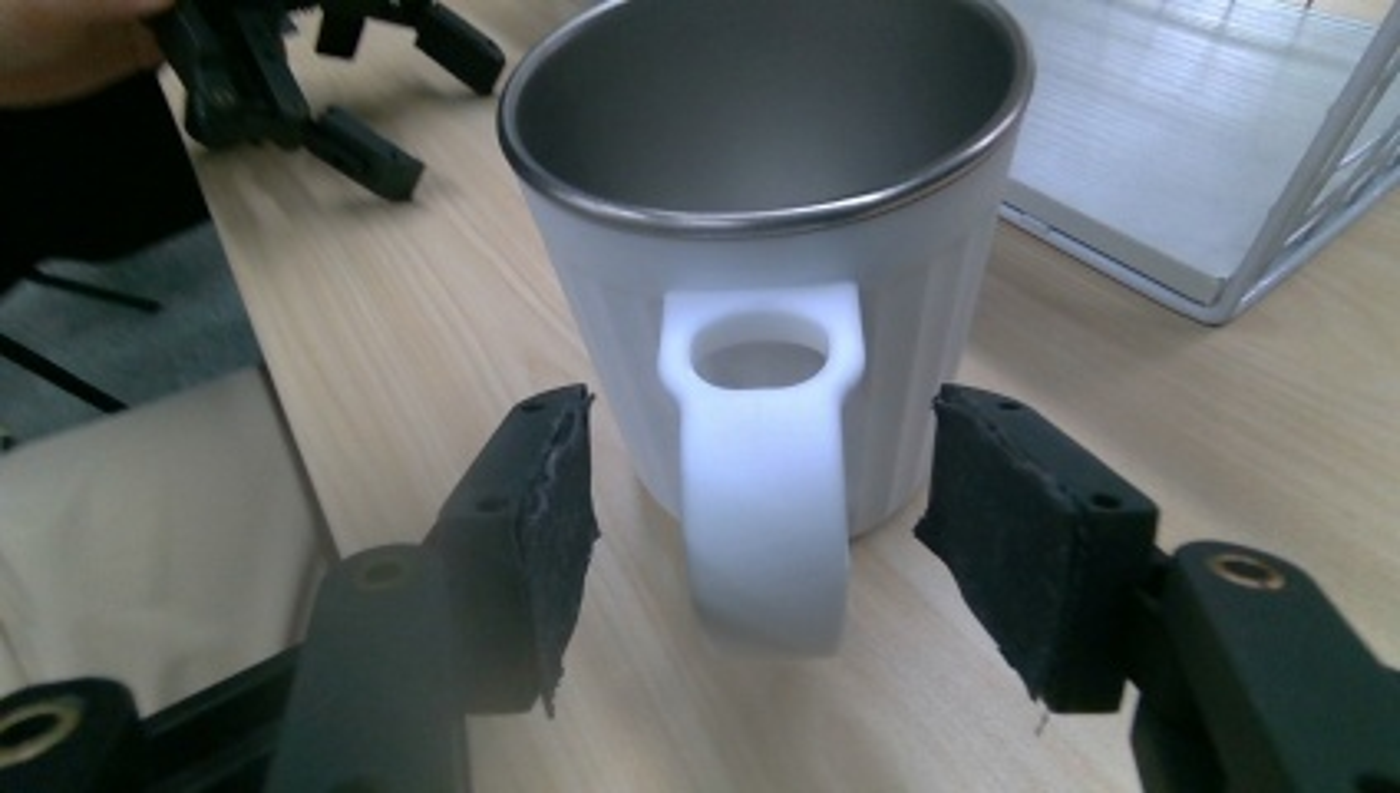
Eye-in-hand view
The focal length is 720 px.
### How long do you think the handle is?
0.046 m

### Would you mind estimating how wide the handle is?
0.017 m

